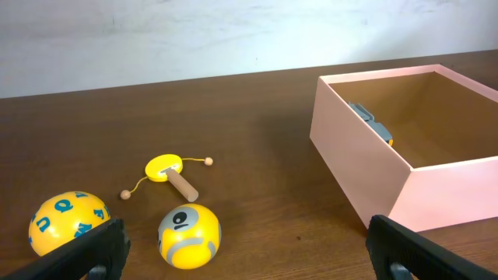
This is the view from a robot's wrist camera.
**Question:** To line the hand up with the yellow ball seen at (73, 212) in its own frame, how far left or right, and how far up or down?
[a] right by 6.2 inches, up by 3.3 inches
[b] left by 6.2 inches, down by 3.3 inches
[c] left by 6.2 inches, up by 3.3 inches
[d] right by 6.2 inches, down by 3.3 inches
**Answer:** b

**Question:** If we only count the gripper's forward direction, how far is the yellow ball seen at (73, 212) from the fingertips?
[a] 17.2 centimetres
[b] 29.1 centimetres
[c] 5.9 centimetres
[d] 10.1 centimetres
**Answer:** d

